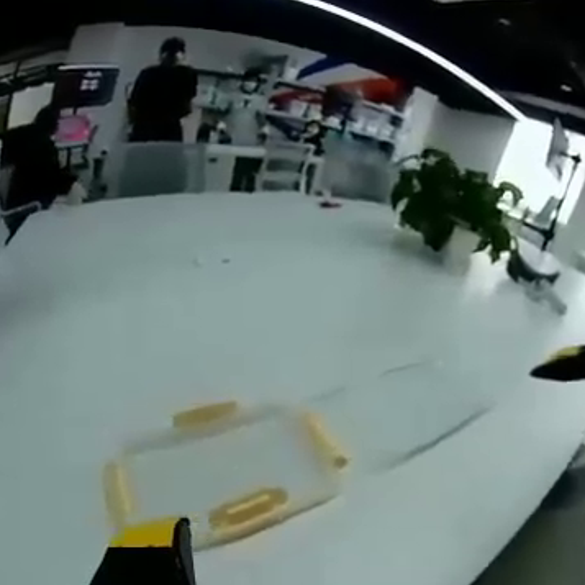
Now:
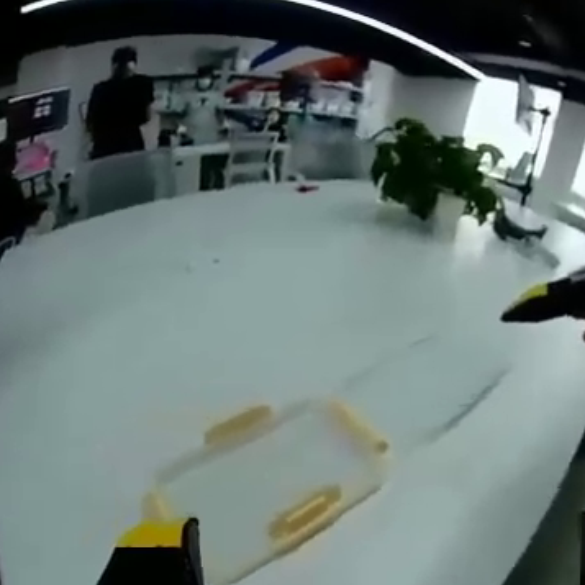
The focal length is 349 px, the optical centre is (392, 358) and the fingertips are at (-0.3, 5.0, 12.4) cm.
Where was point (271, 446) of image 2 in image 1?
[234, 442]
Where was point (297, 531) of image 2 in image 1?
[239, 524]
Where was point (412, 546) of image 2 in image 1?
[351, 562]
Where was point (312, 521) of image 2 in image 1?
[255, 518]
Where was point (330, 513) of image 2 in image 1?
[275, 513]
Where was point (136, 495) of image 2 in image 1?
[100, 461]
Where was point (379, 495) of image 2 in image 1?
[328, 507]
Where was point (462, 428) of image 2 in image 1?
[427, 457]
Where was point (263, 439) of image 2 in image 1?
[227, 435]
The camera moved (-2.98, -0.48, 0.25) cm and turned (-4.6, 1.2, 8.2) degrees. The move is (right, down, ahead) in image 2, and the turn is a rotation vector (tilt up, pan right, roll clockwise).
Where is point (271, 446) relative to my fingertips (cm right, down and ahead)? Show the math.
Match in image 1: (234, 442)
Lens distortion: too large to triangulate
Estimated depth ≈ 27.8 cm
Right of the camera ≈ -10.3 cm
Down from the camera ≈ 7.5 cm
From the fingertips = (right, down, depth) - fingertips = (-10.3, 7.5, 27.8) - (-0.3, 5.0, 12.4) = (-10.0, 2.5, 15.4) cm
Would the fingertips close on that exact spot? no
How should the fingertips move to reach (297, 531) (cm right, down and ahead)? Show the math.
Match in image 1: (239, 524)
Lens distortion: too large to triangulate
Estimated depth ≈ 20.9 cm
Right of the camera ≈ -6.4 cm
Down from the camera ≈ 11.7 cm
From the fingertips = (right, down, depth) - fingertips = (-6.4, 11.7, 20.9) - (-0.3, 5.0, 12.4) = (-6.1, 6.7, 8.5) cm
Would the fingertips close on that exact spot? no
